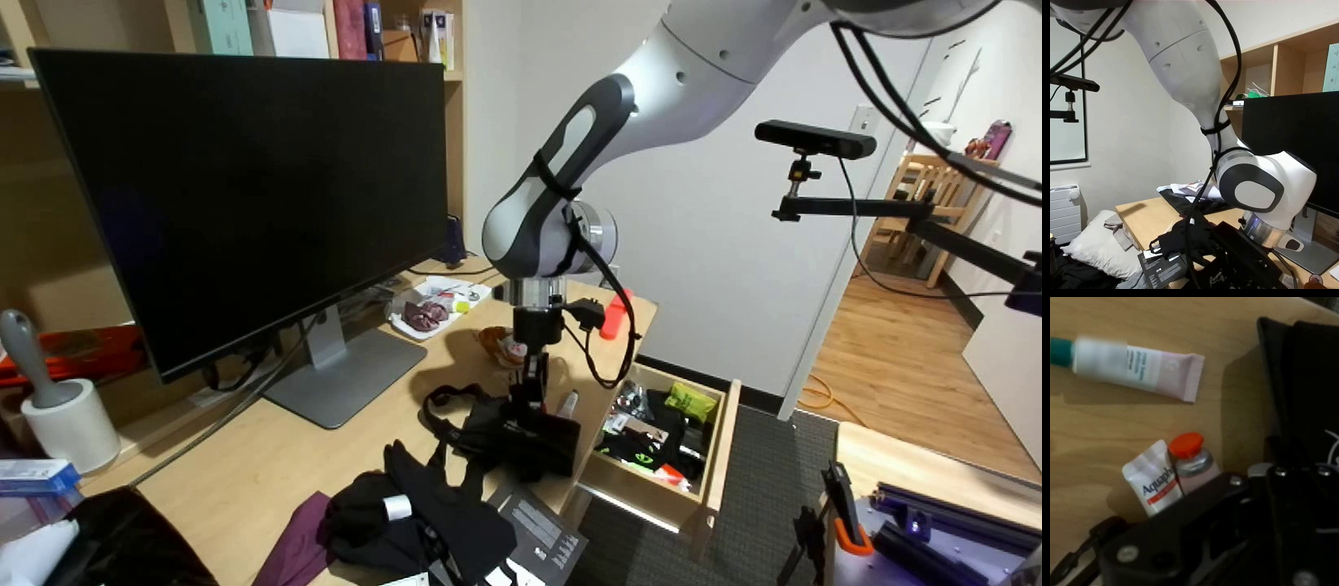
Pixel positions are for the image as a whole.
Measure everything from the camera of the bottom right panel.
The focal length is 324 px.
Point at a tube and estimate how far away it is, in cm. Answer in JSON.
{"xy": [1142, 368], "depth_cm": 14.6}
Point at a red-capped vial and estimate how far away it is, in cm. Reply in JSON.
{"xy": [1195, 462], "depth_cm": 16.2}
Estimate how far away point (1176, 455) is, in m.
0.162
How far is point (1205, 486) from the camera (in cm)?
11.7
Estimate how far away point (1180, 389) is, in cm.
16.1
